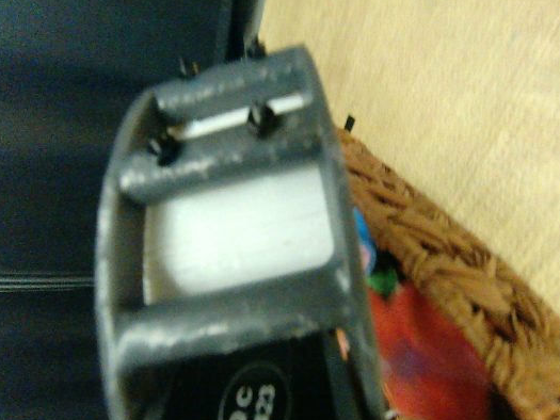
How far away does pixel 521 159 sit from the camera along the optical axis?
0.144 metres

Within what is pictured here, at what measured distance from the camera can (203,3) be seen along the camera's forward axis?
44.6 cm

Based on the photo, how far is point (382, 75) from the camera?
22.8cm

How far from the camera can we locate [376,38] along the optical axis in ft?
0.769

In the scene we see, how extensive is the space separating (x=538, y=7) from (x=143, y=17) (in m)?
0.466

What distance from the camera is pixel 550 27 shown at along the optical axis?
5.14 inches

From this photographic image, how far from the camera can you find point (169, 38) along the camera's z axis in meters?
0.455

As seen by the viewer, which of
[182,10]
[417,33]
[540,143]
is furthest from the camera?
[182,10]

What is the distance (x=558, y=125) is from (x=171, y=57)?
0.484m

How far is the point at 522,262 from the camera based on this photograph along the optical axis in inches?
5.67

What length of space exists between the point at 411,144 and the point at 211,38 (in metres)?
0.399

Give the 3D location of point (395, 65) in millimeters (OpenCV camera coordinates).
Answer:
(81, -100, 215)

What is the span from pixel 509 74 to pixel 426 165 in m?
0.061

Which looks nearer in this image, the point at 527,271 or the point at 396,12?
the point at 527,271

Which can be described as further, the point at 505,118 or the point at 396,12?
the point at 396,12

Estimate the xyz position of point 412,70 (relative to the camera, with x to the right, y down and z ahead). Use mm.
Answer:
(86, -90, 201)

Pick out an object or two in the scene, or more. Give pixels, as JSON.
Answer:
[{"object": "red toy", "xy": [427, 368]}]

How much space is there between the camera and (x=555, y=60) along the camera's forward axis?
0.130m
